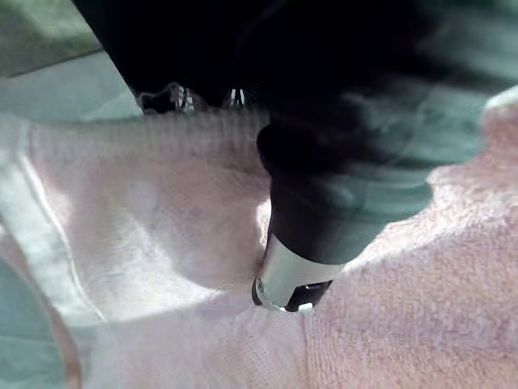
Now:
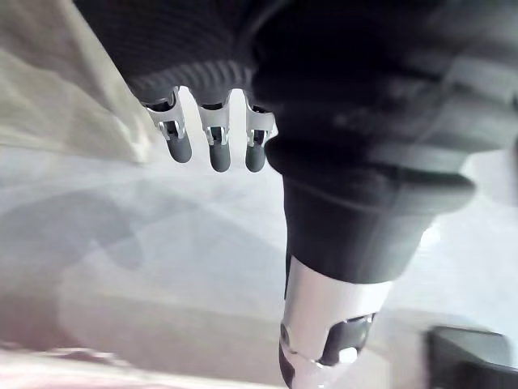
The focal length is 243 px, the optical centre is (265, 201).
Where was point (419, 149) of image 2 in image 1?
moved
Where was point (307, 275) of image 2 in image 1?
on the gripper
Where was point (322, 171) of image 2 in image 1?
on the gripper
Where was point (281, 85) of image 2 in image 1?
on the gripper
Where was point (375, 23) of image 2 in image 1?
on the gripper
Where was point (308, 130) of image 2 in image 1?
on the gripper
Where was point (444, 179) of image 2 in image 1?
on the gripper
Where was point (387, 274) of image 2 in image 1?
on the gripper
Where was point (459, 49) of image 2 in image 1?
on the gripper
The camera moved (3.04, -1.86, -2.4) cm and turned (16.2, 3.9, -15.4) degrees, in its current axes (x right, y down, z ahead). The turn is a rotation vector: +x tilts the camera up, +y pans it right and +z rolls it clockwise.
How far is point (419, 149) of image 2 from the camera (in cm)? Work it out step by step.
In image 1: it moved, so can't triangulate
Estimated depth ≈ 5.1 cm
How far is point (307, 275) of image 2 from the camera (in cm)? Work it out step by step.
In image 1: it moves with the camera, so can't triangulate
Estimated depth ≈ 6.4 cm
